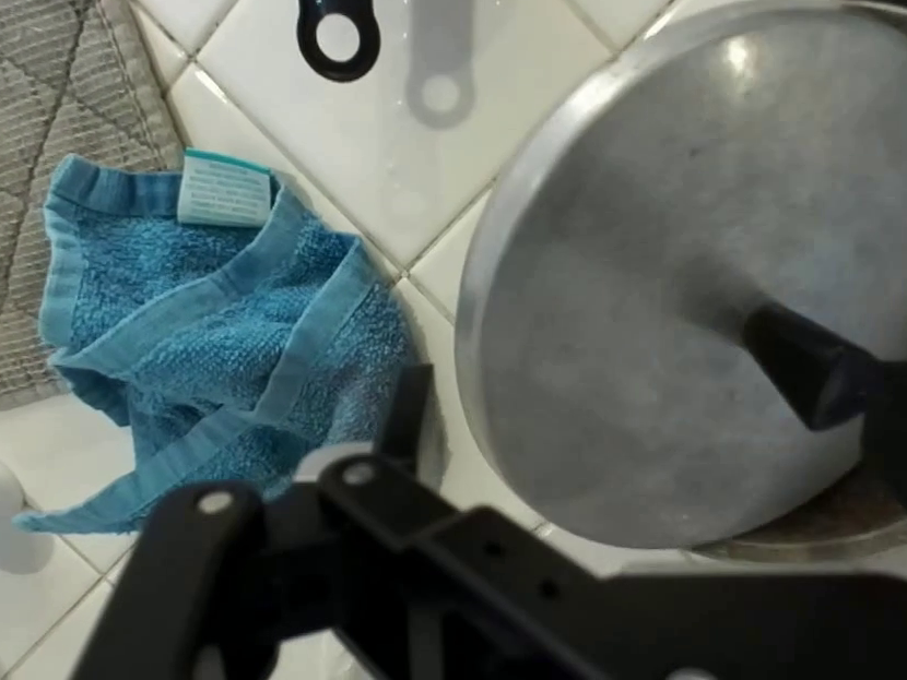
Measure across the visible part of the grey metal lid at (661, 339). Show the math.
True size ≈ 14.9 cm
Opposite edges: (529, 504), (905, 37)
Apparent size = √((905 − 529)² + (504 − 37)²) = 600 px
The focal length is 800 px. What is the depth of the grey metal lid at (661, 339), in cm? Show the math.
Distance = focal length × true size / apparent size = 800 × 14.9 / 600 = 19.9 cm
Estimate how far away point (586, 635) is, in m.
0.08
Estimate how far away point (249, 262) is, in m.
0.29
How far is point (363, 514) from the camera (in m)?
0.11
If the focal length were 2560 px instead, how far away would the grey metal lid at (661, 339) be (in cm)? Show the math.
Distance = focal length × true size / apparent size = 2560 × 14.9 / 600 = 63.6 cm
